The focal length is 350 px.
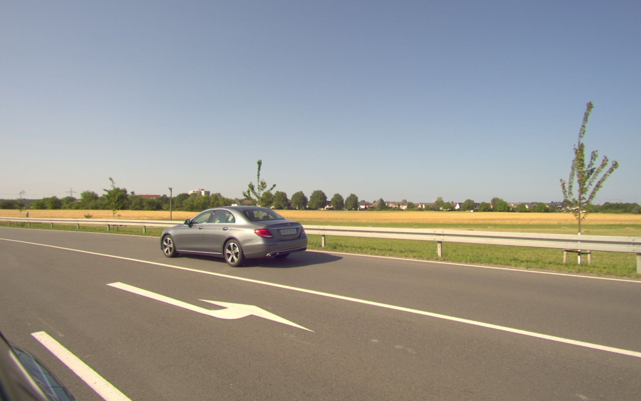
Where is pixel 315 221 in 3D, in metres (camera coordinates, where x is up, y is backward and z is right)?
(-0.48, -8.08, -0.12)

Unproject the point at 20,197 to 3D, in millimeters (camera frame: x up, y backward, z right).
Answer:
(245, -34942, -30345)

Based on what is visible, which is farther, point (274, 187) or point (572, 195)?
point (274, 187)

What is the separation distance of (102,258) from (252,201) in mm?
9863

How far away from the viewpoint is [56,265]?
30.6 feet

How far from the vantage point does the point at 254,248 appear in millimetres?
7879

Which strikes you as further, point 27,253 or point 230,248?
point 27,253

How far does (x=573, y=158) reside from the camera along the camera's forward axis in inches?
445

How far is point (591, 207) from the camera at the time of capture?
1056 cm

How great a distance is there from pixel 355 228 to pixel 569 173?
718 cm

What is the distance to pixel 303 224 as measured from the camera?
7535 mm

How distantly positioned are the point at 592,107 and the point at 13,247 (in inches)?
848

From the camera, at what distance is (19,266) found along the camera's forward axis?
922 centimetres

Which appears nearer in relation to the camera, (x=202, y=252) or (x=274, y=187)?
(x=202, y=252)

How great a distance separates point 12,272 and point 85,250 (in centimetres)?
448

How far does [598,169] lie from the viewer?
1049cm

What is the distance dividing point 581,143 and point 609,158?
0.91 metres

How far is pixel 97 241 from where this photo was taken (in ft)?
53.5

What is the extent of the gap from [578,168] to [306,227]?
363 inches

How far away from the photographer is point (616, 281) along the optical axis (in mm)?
6335

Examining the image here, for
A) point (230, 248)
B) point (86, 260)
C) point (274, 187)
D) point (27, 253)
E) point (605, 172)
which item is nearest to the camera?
point (230, 248)

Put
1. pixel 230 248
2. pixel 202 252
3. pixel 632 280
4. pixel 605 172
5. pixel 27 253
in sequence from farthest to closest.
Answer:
pixel 27 253, pixel 605 172, pixel 202 252, pixel 230 248, pixel 632 280

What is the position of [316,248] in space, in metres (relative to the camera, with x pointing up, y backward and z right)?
(-1.00, -7.40, -0.09)
